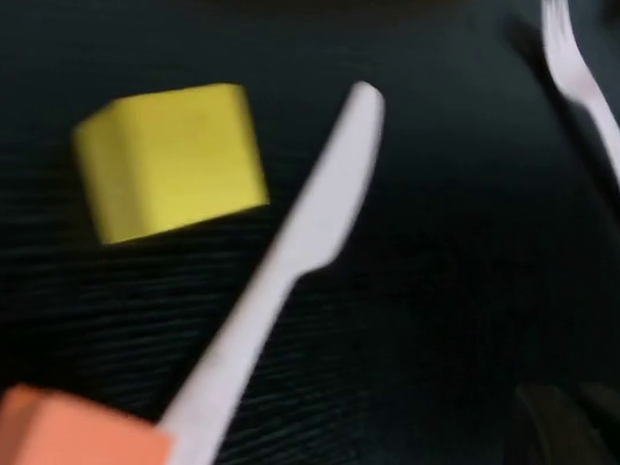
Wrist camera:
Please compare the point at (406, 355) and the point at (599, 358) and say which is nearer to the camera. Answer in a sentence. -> The point at (406, 355) is the nearer one.
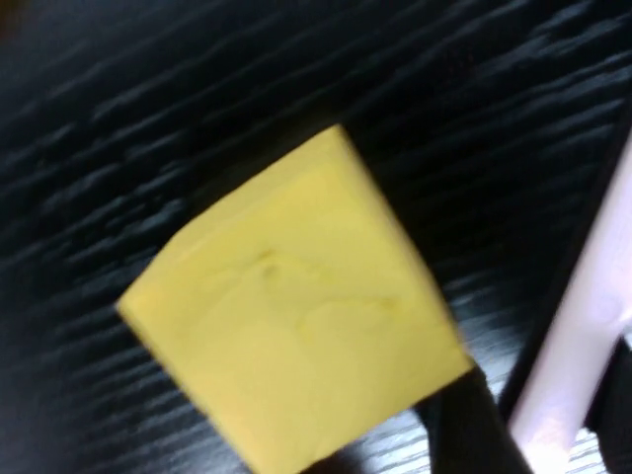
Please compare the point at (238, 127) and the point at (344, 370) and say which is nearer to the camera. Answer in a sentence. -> The point at (344, 370) is the nearer one.
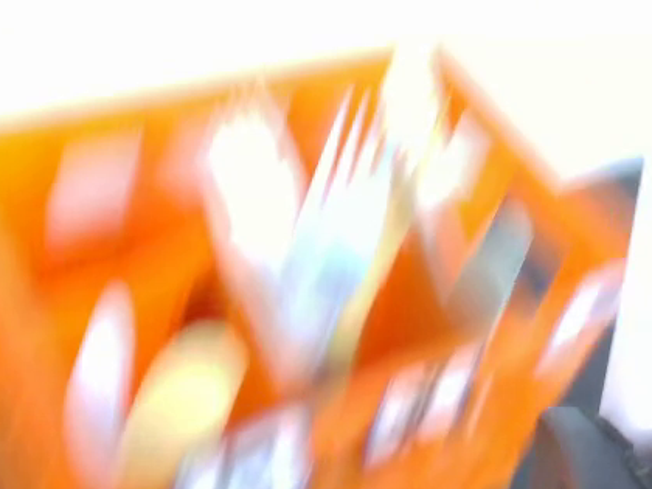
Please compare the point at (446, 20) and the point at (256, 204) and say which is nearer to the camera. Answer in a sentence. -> The point at (256, 204) is the nearer one.
